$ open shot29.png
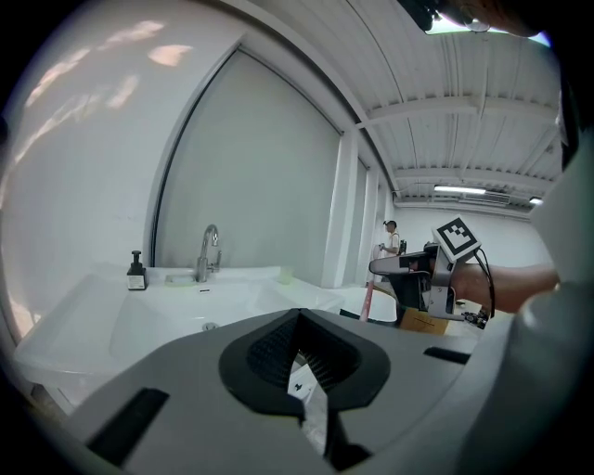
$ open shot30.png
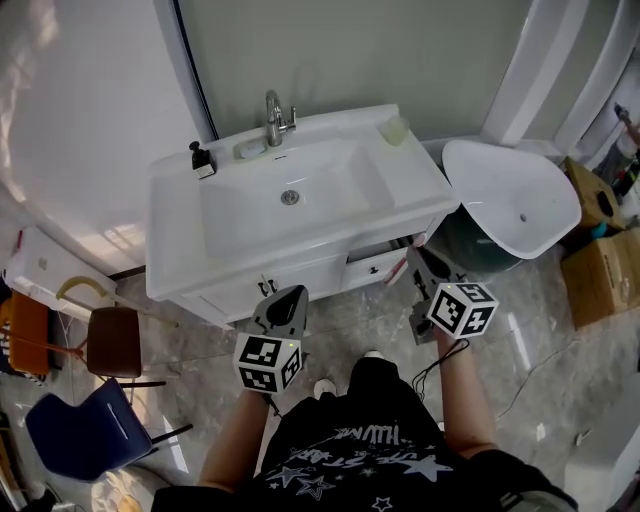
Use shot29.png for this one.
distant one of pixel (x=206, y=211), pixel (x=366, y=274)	pixel (x=366, y=274)
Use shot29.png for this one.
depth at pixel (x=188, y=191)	0.62 metres
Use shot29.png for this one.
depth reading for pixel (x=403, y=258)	0.20 metres
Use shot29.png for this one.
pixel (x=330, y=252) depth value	1.52 metres
